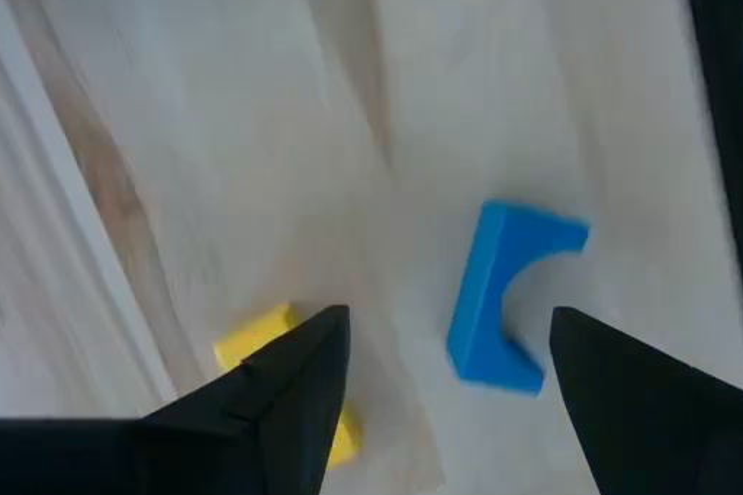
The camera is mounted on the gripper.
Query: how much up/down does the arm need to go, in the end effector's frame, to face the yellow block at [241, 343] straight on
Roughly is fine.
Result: Offset is 0.03 m down.
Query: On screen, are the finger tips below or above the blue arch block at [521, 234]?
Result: The finger tips appear below the blue arch block at [521, 234] in the picture.
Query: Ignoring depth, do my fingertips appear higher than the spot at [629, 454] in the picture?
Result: Yes.
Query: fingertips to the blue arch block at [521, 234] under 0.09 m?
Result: Yes.
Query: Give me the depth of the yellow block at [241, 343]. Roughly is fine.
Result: The camera is 0.17 m from the yellow block at [241, 343].
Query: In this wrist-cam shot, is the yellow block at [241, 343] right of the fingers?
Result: No.
